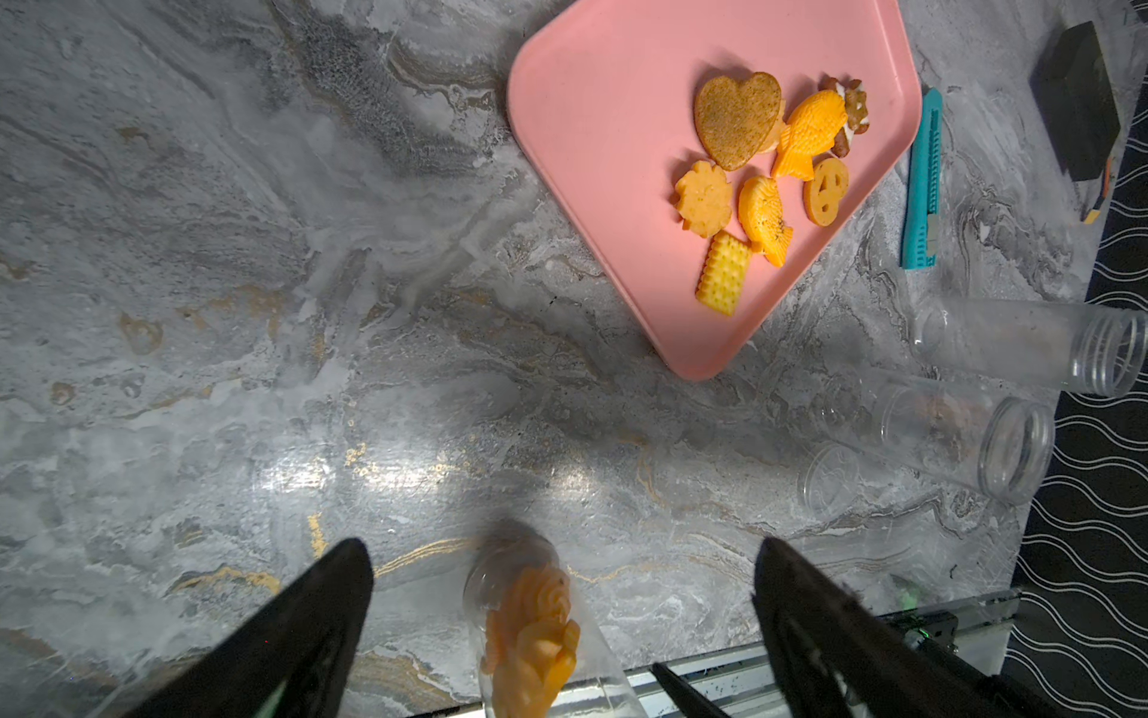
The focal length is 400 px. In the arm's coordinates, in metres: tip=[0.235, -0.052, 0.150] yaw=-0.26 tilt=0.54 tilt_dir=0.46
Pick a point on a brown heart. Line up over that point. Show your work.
Brown heart: pixel (735, 108)
Going straight down, the gripper lands at: (462, 407)
Gap right in the image ≈ 0.165 m
Gap up in the image ≈ 0.162 m
Image right, in the arm's axes = (cos(yaw), sin(yaw)) = (cos(-0.26), sin(-0.26)) = (0.966, -0.257)
Image up, in the arm's axes = (-sin(yaw), cos(yaw)) = (0.257, 0.966)
Move = gap right × image right + gap up × image up = 0.165 × (0.966, -0.257) + 0.162 × (0.257, 0.966) = (0.201, 0.114) m
Goal = tip + move = (0.235, -0.052) + (0.201, 0.114) = (0.436, 0.062) m
Distance to move = √(0.201² + 0.114²) = 0.231 m
Lined up already (within 0.02 m)? 0.231 ≥ 0.02, so no
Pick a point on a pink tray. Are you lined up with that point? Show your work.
Pink tray: pixel (607, 76)
Going straight down, the gripper lands at: (462, 407)
Gap right in the image ≈ 0.087 m
Gap up in the image ≈ 0.173 m
Image right, in the arm's axes = (cos(yaw), sin(yaw)) = (cos(-0.26), sin(-0.26)) = (0.966, -0.257)
Image up, in the arm's axes = (-sin(yaw), cos(yaw)) = (0.257, 0.966)
Move = gap right × image right + gap up × image up = 0.087 × (0.966, -0.257) + 0.173 × (0.257, 0.966) = (0.129, 0.145) m
Goal = tip + move = (0.235, -0.052) + (0.129, 0.145) = (0.364, 0.093) m
Distance to move = √(0.129² + 0.145²) = 0.194 m
Lined up (within 0.02 m)? 0.194 ≥ 0.02, so no
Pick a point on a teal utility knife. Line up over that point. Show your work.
Teal utility knife: pixel (918, 243)
Going straight down, the gripper lands at: (462, 407)
Gap right in the image ≈ 0.395 m
Gap up in the image ≈ 0.095 m
Image right, in the arm's axes = (cos(yaw), sin(yaw)) = (cos(-0.26), sin(-0.26)) = (0.966, -0.257)
Image up, in the arm's axes = (-sin(yaw), cos(yaw)) = (0.257, 0.966)
Move = gap right × image right + gap up × image up = 0.395 × (0.966, -0.257) + 0.095 × (0.257, 0.966) = (0.406, -0.010) m
Goal = tip + move = (0.235, -0.052) + (0.406, -0.010) = (0.641, -0.062) m
Distance to move = √(0.406² + (-0.010)²) = 0.406 m
Lined up already (within 0.02 m)? 0.406 ≥ 0.02, so no
